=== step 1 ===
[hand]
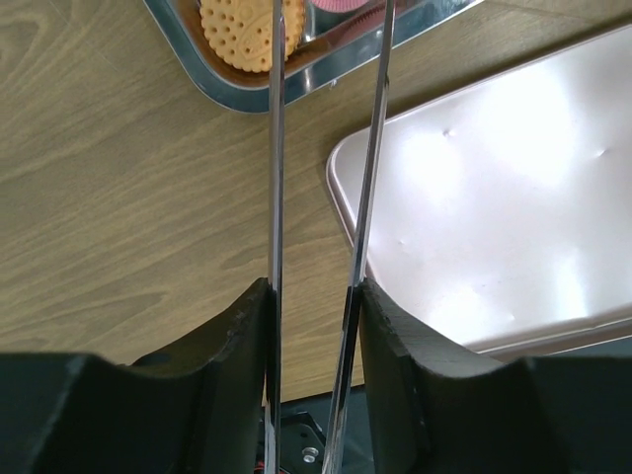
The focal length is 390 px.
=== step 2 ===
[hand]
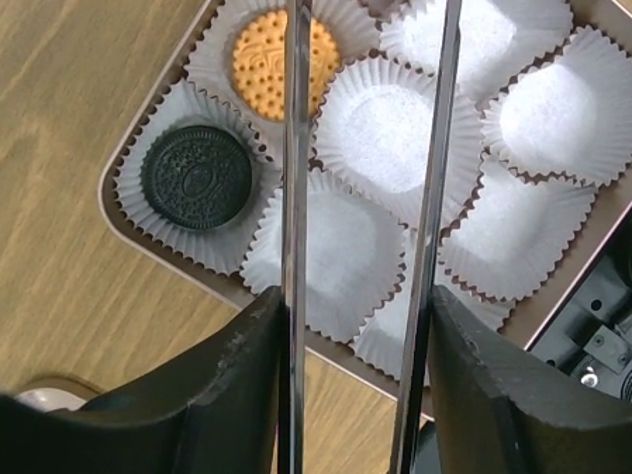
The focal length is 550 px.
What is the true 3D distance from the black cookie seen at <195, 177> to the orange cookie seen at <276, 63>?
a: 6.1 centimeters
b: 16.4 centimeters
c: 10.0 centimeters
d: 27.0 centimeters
a
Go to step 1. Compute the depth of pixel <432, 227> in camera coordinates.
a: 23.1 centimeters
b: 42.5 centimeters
a
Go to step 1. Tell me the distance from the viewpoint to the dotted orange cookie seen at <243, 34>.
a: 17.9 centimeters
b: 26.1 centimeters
a
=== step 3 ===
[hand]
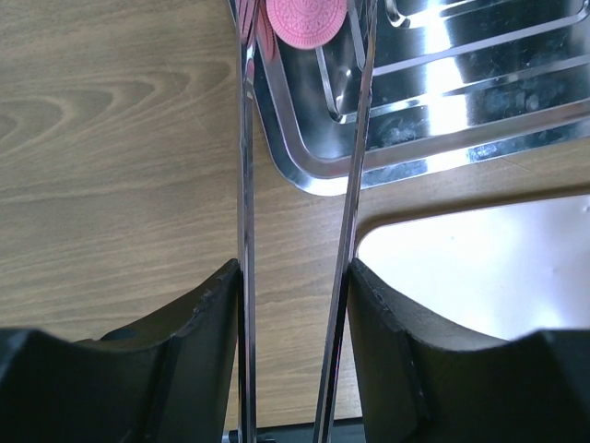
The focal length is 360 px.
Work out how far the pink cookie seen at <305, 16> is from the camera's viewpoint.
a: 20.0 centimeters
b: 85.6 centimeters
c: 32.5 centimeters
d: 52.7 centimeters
a
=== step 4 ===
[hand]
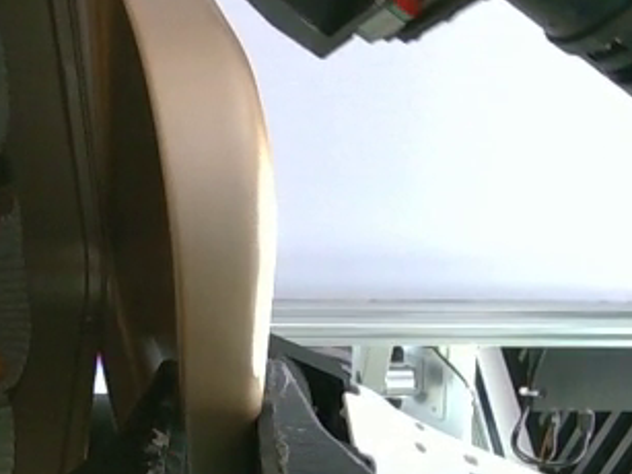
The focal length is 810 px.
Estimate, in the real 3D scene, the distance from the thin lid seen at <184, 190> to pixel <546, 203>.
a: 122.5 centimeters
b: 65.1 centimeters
b
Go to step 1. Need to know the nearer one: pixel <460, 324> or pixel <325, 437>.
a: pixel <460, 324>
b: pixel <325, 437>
a
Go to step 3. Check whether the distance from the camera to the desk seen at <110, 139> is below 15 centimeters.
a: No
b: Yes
a
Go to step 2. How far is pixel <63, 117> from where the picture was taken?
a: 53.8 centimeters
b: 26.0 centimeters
b
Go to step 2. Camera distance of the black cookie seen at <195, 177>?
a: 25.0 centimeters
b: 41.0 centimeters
a
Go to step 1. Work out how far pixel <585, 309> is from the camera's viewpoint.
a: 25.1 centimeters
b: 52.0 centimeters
a
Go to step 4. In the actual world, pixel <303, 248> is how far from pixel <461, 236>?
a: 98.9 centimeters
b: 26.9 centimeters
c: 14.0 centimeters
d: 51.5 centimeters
c
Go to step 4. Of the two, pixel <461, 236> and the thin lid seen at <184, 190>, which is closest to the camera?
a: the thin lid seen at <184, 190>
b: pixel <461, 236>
a
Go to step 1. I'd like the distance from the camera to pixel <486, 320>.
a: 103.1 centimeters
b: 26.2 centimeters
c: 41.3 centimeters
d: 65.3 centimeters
b
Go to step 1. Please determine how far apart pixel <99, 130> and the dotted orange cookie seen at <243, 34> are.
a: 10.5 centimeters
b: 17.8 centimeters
a
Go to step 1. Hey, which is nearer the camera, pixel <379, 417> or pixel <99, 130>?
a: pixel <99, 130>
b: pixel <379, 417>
b
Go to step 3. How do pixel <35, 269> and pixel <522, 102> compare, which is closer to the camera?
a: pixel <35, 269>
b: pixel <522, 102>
b
